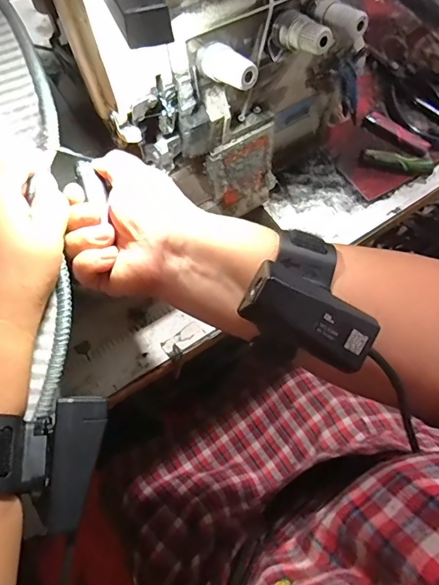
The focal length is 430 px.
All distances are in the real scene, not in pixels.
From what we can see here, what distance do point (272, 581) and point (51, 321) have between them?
19.8cm

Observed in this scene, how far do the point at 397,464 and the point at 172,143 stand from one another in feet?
0.873

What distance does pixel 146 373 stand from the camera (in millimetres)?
394

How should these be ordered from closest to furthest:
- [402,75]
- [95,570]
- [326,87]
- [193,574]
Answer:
[326,87], [193,574], [402,75], [95,570]

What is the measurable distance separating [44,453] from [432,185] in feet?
1.558

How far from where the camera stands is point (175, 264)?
25.7 centimetres

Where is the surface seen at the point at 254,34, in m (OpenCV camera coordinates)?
(0.025, -0.187, 0.305)

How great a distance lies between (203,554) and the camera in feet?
1.594

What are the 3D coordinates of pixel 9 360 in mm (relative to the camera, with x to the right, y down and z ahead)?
(-111, 36, 226)

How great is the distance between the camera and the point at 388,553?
0.217 metres

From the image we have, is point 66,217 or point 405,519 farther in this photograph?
point 66,217

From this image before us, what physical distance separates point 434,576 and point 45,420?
201 millimetres

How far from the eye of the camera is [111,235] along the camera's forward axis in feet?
0.889

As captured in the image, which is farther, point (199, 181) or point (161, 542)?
point (161, 542)

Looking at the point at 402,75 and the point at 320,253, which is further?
the point at 402,75

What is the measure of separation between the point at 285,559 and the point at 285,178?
354 mm

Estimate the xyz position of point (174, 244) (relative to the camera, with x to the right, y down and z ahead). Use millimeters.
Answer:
(-27, -29, 255)

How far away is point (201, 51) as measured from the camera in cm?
28.7

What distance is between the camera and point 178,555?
1.653 ft

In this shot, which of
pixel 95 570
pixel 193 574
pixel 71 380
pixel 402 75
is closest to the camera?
pixel 71 380

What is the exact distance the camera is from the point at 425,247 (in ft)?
2.502

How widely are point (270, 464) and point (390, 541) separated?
40.0 centimetres

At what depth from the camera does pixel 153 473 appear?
0.590 meters
